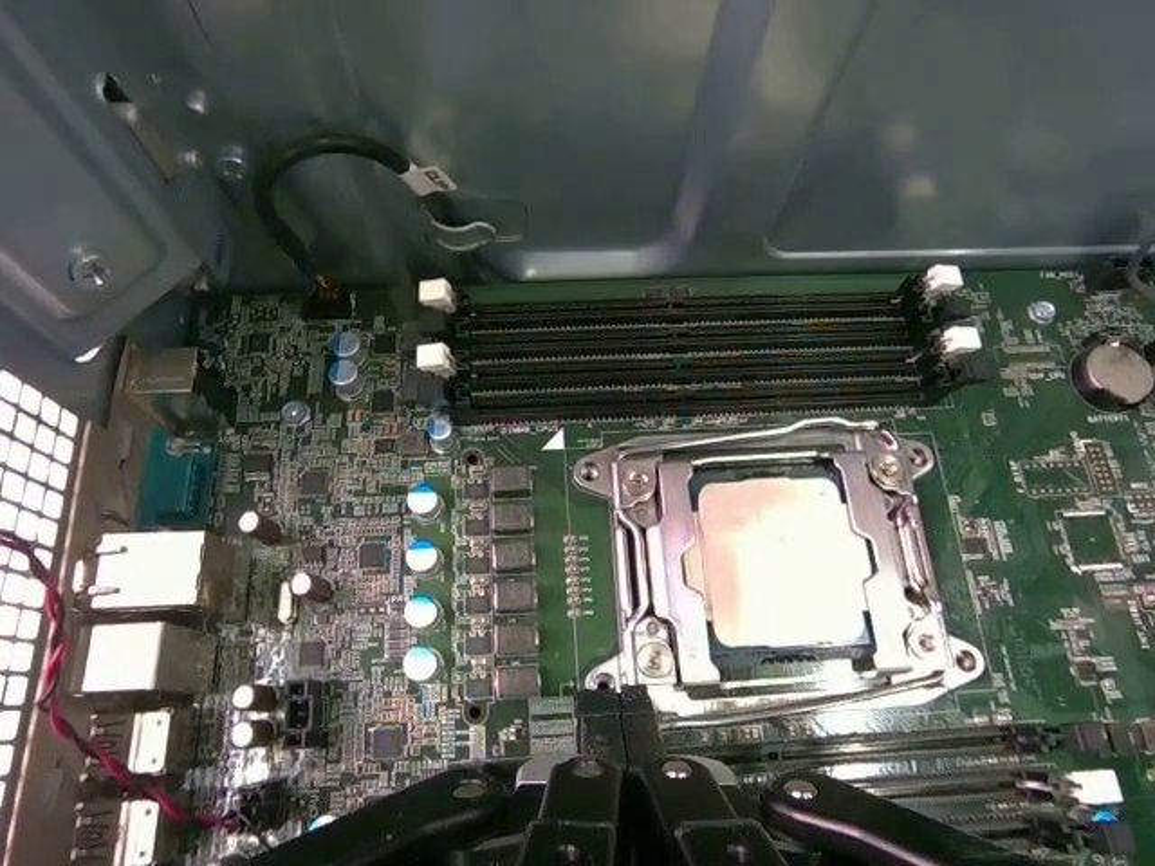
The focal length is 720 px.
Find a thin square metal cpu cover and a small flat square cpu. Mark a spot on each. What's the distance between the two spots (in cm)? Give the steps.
Thin square metal cpu cover: at (906, 558), depth ≈ 18.8 cm
Small flat square cpu: at (780, 561), depth ≈ 18.4 cm
Difference in the image plane ≈ 3.5 cm
Depth difference = 18.8 - 18.4 = 0.4 cm
Distance = sqrt(difference in the image plane^2 + depth difference^2) = sqrt(3.5^2 + 0.4^2) = 3.5 cm
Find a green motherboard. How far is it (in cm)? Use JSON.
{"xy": [309, 543], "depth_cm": 18.9}
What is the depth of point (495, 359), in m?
0.208
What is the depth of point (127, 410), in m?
0.175
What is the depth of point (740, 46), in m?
0.149
